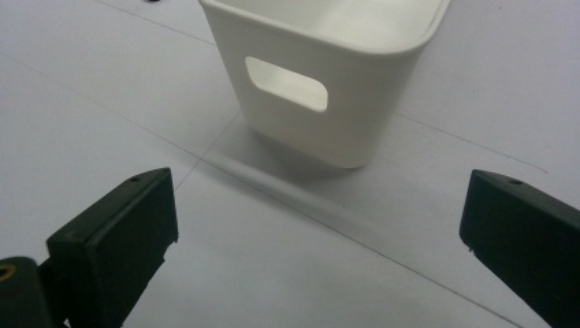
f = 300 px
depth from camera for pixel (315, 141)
It's about 0.162 metres away.
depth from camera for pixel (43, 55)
It's about 0.251 metres away.
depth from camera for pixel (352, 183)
It's about 0.178 metres away.
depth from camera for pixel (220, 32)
It's about 0.124 metres away.
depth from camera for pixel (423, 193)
It's about 0.173 metres away.
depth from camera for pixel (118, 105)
It's about 0.219 metres away.
